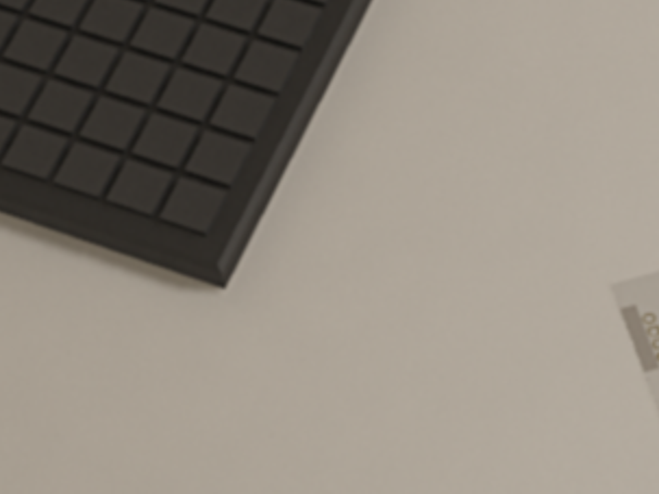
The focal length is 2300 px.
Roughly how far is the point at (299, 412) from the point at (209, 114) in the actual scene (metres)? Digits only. 0.107
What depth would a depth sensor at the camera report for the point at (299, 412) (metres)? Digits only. 0.708
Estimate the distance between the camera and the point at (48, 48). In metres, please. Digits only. 0.765
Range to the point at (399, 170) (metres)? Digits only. 0.750
